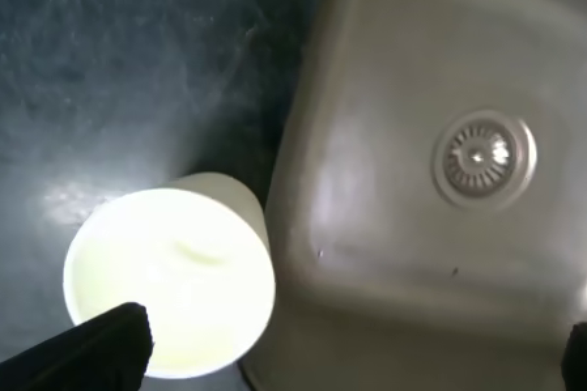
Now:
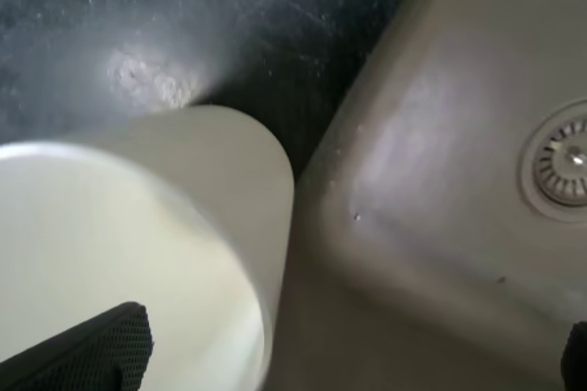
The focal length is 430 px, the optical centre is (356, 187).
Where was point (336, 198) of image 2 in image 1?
[299, 242]
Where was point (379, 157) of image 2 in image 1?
[324, 199]
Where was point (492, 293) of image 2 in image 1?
[448, 283]
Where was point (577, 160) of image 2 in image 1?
[476, 158]
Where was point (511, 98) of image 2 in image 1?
[410, 126]
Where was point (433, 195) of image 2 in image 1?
[376, 217]
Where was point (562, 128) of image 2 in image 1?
[456, 137]
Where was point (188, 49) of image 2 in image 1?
[170, 145]
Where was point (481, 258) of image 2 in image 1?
[430, 256]
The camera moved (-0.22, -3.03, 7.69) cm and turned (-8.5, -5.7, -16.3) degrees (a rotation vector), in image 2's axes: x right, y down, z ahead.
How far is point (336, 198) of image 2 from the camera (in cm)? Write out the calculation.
In image 1: (299, 242)
Lens distortion: small
Without the rotation = (299, 242) rotated by (8.5, 5.7, 16.3) degrees = (338, 167)
Disparity in y = 167 - 198 = -31 px
Pixels from centre = 167 - 187 = -20 px
Depth = (focal length * move down - pixels from centre * move ahead) / disparity = (430 * (-3.03) - (-20) * 7.69) / (-31) = (-1302.9 - (-153.8)) / (-31) = -1149.1 / (-31) = 37.1 cm
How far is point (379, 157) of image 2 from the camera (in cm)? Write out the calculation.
In image 1: (324, 199)
Lens distortion: small
Without the rotation = (324, 199) rotated by (8.5, 5.7, 16.3) degrees = (373, 132)
Disparity in y = 132 - 157 = -25 px
Pixels from centre = 132 - 187 = -55 px
Depth = (focal length * move down - pixels from centre * move ahead) / disparity = (430 * (-3.03) - (-55) * 7.69) / (-25) = (-1302.9 - (-422.95)) / (-25) = -879.95 / (-25) = 35.2 cm
